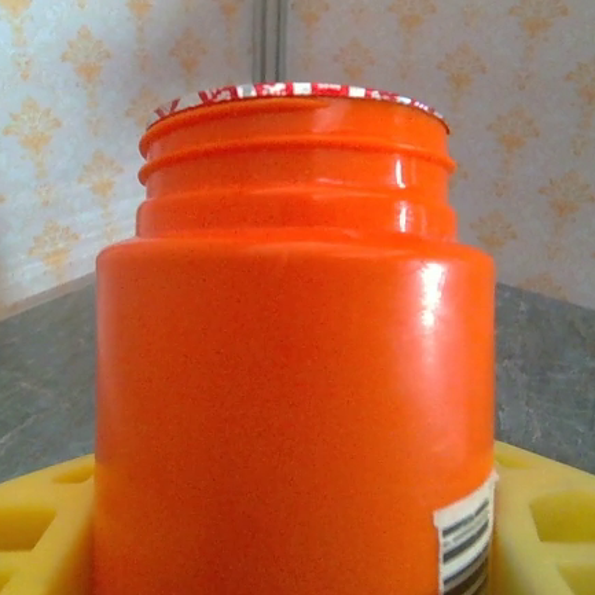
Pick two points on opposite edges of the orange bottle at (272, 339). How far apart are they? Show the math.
True size ≈ 4.3 cm
Endpoints: (98, 339), (492, 341)
Size in the image = √((492 - 98)² + (341 - 339)²) = 394 px
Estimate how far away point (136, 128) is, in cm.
62.7
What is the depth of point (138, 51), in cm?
60.0
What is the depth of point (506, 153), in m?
0.623
